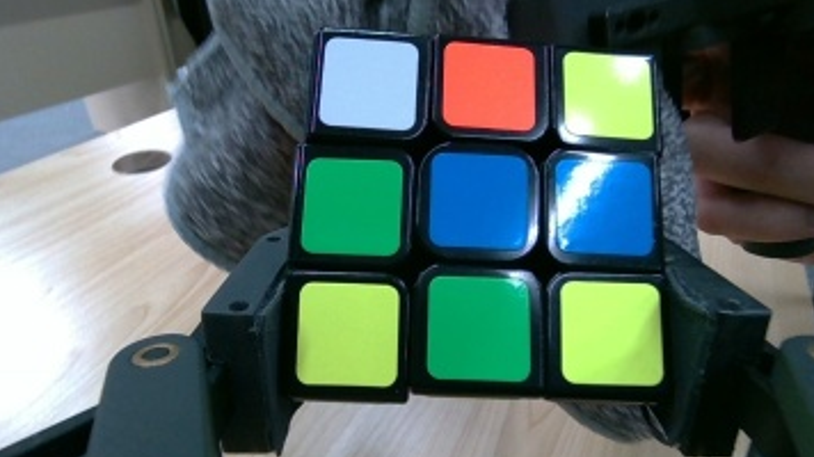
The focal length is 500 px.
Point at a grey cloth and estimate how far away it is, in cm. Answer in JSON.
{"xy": [241, 90], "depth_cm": 15.1}
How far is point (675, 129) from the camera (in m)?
0.137
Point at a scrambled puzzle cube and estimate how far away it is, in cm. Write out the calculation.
Pixel: (476, 286)
Endpoints: (293, 213), (659, 226)
Span in the image = sqrt((659 - 293)^2 + (226 - 213)^2) = 366 px
Physical span: about 6.2 cm
Distance = focal length * physical span / span in the image = 500 * 6.2 / 366 = 8.5 cm
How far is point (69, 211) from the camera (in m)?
0.372
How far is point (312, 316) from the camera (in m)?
0.081
